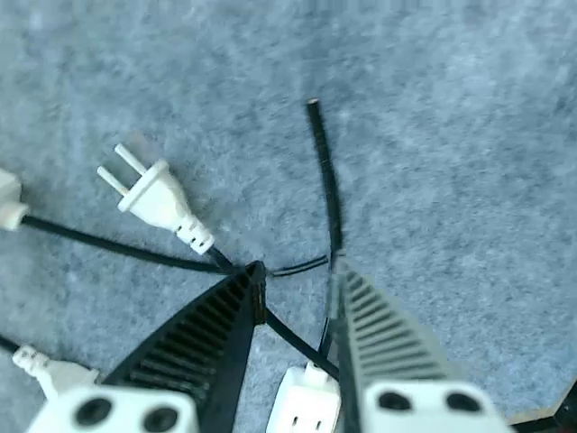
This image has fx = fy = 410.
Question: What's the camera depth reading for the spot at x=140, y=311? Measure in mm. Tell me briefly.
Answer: I'd say 199 millimetres.

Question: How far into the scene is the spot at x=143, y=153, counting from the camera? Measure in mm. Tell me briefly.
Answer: About 166 millimetres from the camera.

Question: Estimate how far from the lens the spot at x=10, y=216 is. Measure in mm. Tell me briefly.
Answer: Its depth is about 163 millimetres.

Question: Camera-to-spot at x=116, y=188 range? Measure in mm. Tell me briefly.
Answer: I'd estimate 170 millimetres.

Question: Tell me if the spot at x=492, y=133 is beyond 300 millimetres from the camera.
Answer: nope

